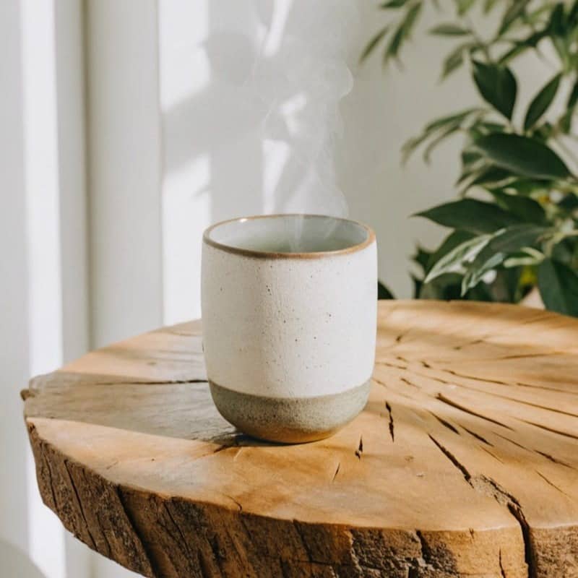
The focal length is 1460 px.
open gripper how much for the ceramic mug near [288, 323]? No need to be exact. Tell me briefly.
Probably around 78mm.
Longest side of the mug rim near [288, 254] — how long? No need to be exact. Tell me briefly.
around 77mm
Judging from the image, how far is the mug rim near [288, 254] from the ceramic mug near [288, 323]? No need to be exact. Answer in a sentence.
They're about 31mm apart.
